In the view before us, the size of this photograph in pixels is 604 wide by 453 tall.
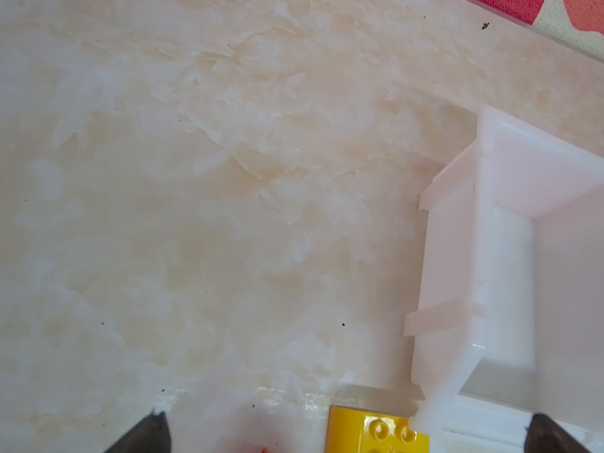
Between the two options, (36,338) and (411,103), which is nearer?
(36,338)

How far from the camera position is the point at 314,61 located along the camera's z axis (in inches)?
11.92

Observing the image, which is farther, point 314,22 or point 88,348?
point 314,22

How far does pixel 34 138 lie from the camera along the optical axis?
0.782 feet

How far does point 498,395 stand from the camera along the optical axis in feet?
0.79

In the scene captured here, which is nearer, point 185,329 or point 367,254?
point 185,329

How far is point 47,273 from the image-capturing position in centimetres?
21.6

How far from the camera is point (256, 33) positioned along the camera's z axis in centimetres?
29.9

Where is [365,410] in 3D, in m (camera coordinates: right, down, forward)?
(0.040, 0.105, 0.224)

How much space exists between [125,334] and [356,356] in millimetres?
133

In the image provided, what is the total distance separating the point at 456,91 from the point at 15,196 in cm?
33.6

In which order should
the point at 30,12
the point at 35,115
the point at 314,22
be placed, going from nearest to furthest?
1. the point at 35,115
2. the point at 30,12
3. the point at 314,22

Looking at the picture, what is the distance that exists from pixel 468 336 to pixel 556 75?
348 mm

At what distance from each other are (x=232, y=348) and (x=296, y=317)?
4.1cm

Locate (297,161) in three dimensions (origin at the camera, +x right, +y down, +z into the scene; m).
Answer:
(-0.002, -0.044, 0.269)

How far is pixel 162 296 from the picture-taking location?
0.22 meters

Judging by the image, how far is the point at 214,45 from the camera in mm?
287

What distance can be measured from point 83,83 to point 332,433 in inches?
10.09

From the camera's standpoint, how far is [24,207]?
225 mm

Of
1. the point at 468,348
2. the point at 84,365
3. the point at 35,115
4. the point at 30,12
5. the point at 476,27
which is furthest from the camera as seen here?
the point at 476,27

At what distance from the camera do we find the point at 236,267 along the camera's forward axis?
0.24m

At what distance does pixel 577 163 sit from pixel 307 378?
0.722 ft

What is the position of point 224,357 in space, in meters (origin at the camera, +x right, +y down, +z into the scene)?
(-0.043, 0.070, 0.219)
